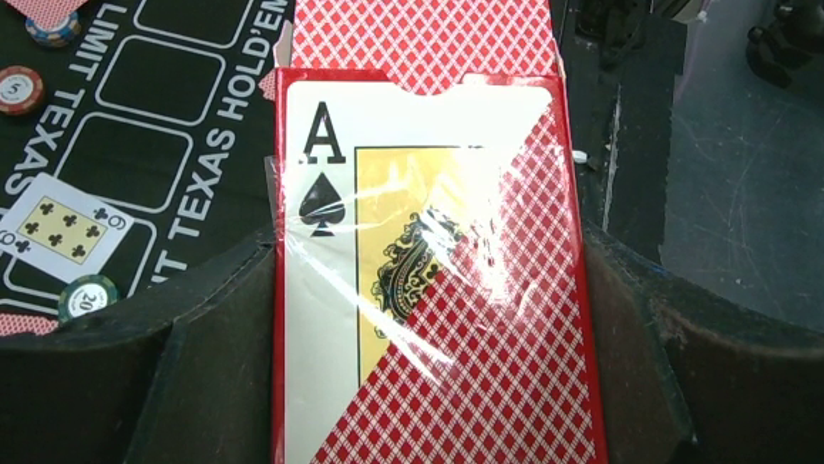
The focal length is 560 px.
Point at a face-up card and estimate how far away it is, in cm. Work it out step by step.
Position in the image: (59, 228)
Opposite edges: (42, 269), (80, 193)
Size in pixels = sqrt((80 - 42)^2 + (269 - 193)^2) = 85 px
Physical size ≈ 6.2 cm
Depth = focal length * physical size / size in pixels = 560 * 6.2 / 85 = 40.8 cm
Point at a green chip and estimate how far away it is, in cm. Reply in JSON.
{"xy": [93, 292], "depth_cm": 40.1}
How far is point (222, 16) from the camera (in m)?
0.514
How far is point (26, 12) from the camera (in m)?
0.473
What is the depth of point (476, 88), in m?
0.127
